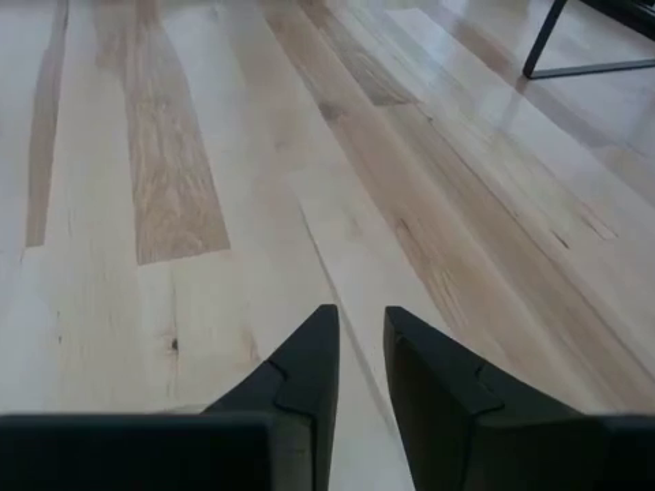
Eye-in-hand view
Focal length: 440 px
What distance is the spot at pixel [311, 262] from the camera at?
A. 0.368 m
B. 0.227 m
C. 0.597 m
B.
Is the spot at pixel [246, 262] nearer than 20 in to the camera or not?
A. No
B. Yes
B.
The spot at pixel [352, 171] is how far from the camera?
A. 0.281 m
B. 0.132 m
A.
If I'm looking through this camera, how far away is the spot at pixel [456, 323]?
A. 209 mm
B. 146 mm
A.
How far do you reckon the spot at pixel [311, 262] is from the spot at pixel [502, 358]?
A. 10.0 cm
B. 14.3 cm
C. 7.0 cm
A.
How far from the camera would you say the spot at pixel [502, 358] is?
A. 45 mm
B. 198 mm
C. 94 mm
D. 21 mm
B.
